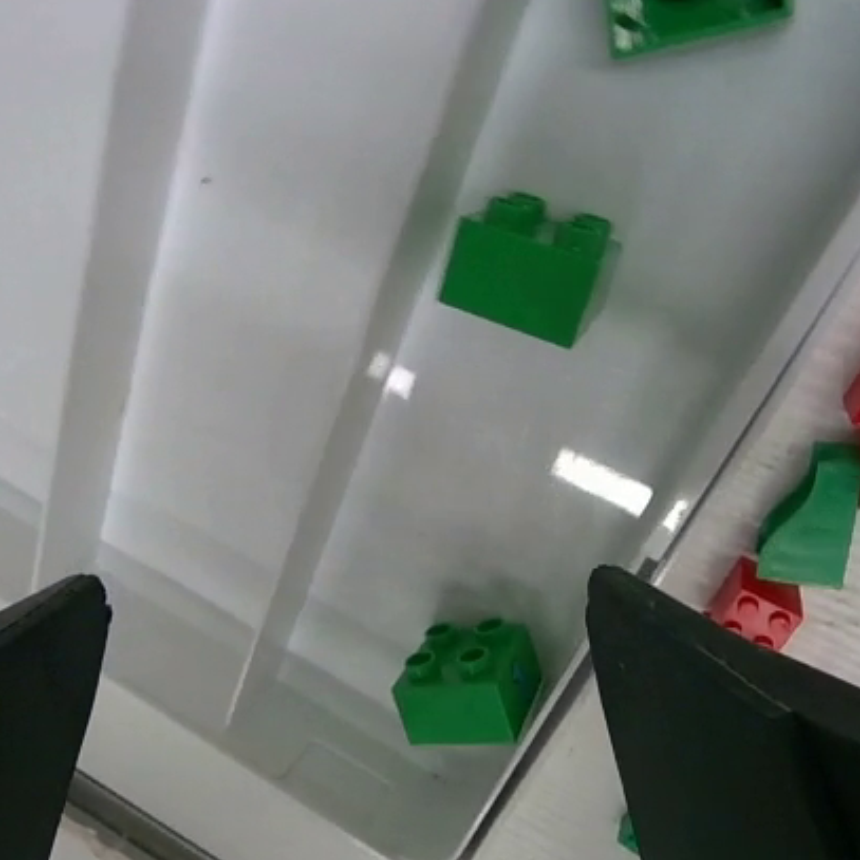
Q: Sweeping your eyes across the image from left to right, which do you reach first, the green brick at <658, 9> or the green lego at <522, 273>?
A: the green lego
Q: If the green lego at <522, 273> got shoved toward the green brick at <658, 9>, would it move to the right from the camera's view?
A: yes
